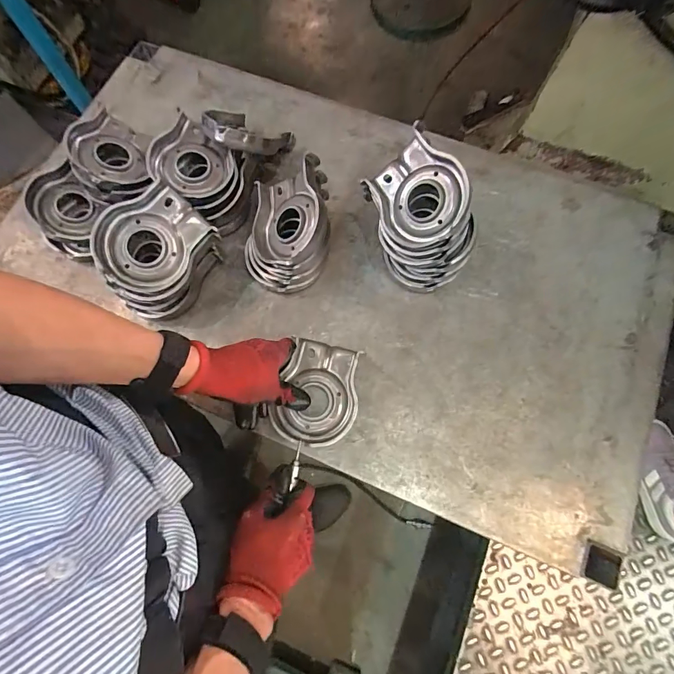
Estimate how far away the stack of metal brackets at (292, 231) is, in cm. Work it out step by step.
Endpoints: (306, 153), (279, 293)
True size: about 18.3 cm
Apparent size = sqrt((306 - 279)^2 + (293 - 153)^2) = 143 px
Focal length: about 390 px
Depth = focal length * true size / apparent size = 390 * 18.3 / 143 = 49.9 cm
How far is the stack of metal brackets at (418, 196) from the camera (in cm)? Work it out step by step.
Endpoints: (415, 122), (461, 269)
True size: about 19.1 cm
Apparent size = sqrt((461 - 415)^2 + (269 - 122)^2) = 154 px
Depth = focal length * true size / apparent size = 390 * 19.1 / 154 = 48.4 cm
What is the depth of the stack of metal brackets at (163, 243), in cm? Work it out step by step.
Endpoints: (104, 209), (196, 299)
True size: about 16.2 cm
Apparent size = sqrt((196 - 104)^2 + (299 - 209)^2) = 129 px
Depth = focal length * true size / apparent size = 390 * 16.2 / 129 = 49.0 cm
